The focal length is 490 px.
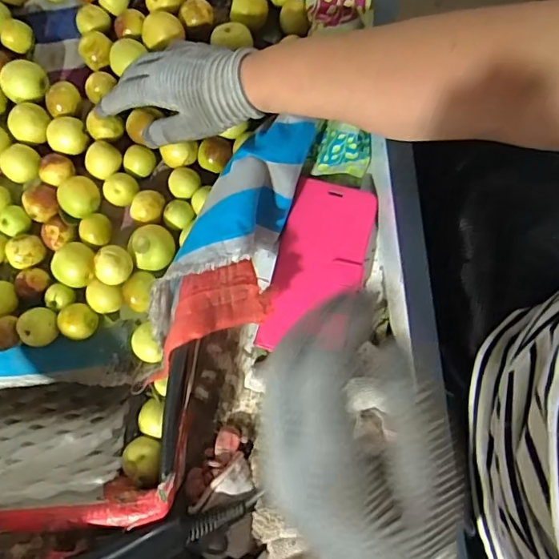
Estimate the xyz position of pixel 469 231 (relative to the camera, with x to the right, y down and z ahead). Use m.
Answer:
(0.168, -0.043, 0.432)

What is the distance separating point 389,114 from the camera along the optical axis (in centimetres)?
36.4

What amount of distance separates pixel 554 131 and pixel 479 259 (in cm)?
13.2

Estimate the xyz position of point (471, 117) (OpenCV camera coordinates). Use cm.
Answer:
(13.6, -11.5, 34.7)

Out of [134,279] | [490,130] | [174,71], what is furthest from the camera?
[134,279]

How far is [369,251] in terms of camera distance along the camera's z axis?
0.487 metres

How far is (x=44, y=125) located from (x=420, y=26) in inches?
13.90

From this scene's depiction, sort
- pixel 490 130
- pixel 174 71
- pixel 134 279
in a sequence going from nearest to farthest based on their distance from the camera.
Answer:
pixel 490 130 → pixel 174 71 → pixel 134 279

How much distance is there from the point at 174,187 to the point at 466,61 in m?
0.274

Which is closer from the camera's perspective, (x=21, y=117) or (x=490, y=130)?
(x=490, y=130)

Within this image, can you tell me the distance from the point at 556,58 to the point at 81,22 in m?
0.433

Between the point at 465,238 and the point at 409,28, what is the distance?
18.1cm

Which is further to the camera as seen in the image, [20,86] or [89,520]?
[20,86]

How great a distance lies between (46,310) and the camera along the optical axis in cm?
45.4

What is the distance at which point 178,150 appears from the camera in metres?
0.465

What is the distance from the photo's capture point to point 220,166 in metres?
0.471

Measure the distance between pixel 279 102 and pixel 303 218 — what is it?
0.114 meters

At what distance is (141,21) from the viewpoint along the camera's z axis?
48.3 centimetres

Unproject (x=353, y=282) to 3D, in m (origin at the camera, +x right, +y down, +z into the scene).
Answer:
(0.069, 0.003, 0.456)

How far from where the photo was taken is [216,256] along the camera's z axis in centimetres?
40.2

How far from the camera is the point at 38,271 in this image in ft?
1.512

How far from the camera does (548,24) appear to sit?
0.994 feet

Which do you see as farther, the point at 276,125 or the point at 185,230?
the point at 185,230
